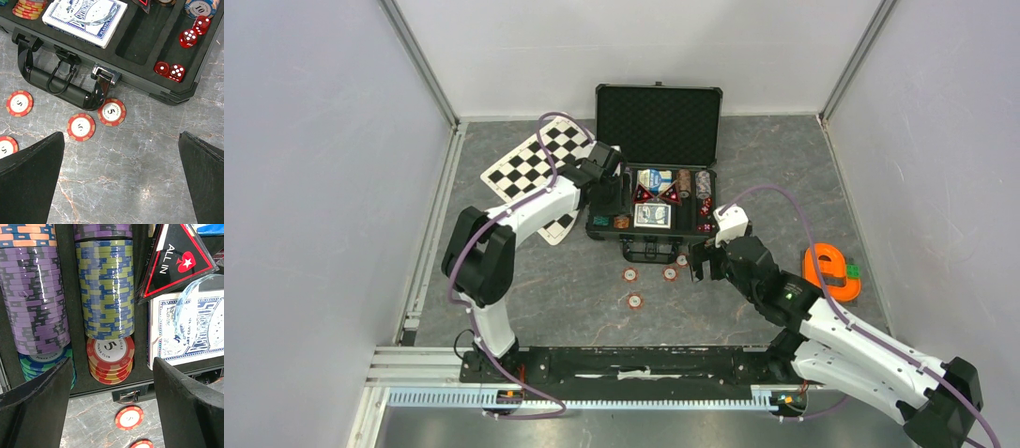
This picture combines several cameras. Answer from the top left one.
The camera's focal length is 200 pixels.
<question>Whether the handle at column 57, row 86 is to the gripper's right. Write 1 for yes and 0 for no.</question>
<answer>0</answer>
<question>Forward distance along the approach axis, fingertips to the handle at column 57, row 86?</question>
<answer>~12.0 centimetres</answer>
